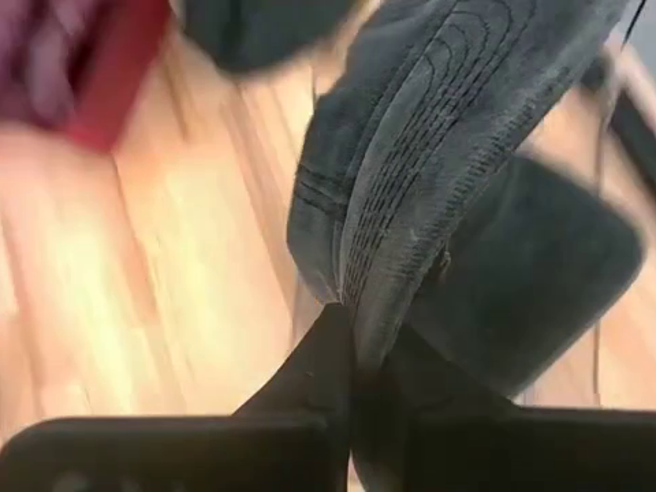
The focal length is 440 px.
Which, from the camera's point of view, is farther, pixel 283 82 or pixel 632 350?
pixel 283 82

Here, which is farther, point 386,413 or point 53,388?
point 53,388

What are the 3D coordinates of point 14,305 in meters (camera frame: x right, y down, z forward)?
(-0.302, 0.057, 0.410)

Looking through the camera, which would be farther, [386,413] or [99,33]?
[99,33]

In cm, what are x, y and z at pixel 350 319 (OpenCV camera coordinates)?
(0.5, 1.6, 9.6)

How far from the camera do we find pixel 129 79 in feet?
1.300

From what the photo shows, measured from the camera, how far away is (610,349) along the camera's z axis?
12.24 inches

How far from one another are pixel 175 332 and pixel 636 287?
35.4 cm

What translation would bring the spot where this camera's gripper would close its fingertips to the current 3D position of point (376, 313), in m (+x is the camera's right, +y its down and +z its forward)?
(0.004, -0.006, -0.021)

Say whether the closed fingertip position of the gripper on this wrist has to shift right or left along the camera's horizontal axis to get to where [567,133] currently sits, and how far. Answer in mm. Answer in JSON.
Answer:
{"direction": "right", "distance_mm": 176}

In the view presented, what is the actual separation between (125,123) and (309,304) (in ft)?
0.812

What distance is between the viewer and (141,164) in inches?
16.09

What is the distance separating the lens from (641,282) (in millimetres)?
315

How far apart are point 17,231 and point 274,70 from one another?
0.980 ft

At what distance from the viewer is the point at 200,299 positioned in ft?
1.227

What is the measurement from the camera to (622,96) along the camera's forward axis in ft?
1.089

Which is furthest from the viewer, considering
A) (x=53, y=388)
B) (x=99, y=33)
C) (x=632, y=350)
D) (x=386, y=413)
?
(x=53, y=388)

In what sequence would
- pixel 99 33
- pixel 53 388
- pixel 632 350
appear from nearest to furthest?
pixel 632 350 < pixel 99 33 < pixel 53 388

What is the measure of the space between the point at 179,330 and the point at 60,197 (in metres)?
0.186

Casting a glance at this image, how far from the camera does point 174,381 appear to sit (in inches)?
14.41

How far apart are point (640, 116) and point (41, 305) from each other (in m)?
0.523

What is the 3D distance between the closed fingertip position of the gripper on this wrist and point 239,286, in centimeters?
27.3

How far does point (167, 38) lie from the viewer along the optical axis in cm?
42.7

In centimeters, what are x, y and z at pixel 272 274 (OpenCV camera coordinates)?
(-4.6, 2.3, 36.6)

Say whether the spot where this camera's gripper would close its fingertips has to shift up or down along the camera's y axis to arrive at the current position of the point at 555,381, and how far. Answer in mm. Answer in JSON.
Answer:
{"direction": "down", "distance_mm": 76}

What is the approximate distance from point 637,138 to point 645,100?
2.9cm

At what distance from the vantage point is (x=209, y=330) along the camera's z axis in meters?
0.368
